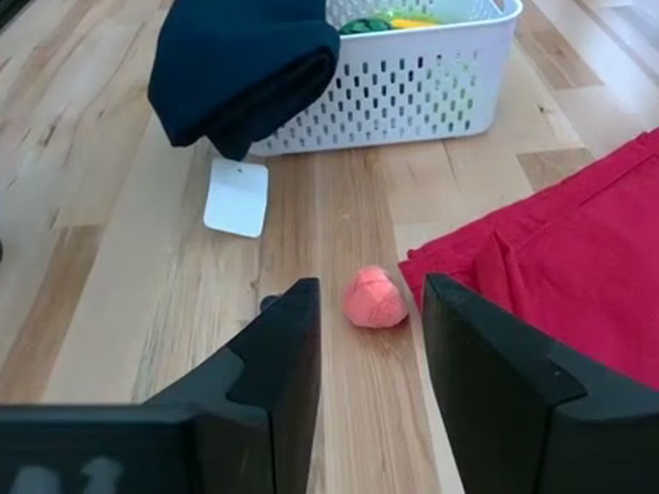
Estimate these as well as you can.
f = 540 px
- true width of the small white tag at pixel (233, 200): 3.6 cm.
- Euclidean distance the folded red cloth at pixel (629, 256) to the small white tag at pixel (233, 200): 21.5 cm.
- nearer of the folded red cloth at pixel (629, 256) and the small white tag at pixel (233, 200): The folded red cloth.
